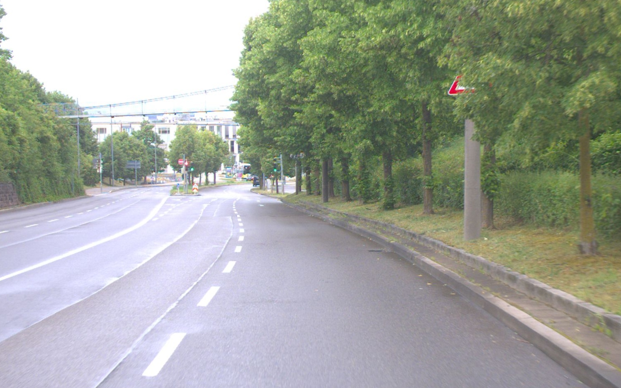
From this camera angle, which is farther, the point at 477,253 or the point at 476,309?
the point at 477,253

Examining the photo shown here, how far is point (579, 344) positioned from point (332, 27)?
107ft

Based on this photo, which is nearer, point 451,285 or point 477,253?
point 451,285

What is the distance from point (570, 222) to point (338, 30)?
14.3m

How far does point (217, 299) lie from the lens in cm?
1764

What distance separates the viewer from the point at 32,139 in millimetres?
74948

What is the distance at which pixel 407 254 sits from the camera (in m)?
28.2

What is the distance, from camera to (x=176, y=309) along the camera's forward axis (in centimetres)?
1619

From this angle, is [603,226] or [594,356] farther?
[603,226]

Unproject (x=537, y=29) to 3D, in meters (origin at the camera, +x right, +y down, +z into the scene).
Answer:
(2.67, -1.92, 16.74)

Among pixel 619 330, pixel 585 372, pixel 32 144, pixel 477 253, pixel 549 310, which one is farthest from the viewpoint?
pixel 32 144

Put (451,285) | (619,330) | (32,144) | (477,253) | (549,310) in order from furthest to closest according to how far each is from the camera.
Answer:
(32,144) > (477,253) > (451,285) > (549,310) > (619,330)

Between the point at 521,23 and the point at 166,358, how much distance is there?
8555 millimetres

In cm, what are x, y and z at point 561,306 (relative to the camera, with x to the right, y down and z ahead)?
(258, 114, 1459)

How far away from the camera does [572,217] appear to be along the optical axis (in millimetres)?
23610

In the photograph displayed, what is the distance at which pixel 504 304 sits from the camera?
15683 mm

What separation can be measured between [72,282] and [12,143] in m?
46.9

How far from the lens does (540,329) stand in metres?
13.2

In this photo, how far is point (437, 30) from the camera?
1003 inches

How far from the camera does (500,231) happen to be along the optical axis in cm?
2721

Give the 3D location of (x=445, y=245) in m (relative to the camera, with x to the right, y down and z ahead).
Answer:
(2.55, 0.97, 26.80)

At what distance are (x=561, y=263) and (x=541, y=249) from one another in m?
3.22

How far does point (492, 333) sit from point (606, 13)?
411cm
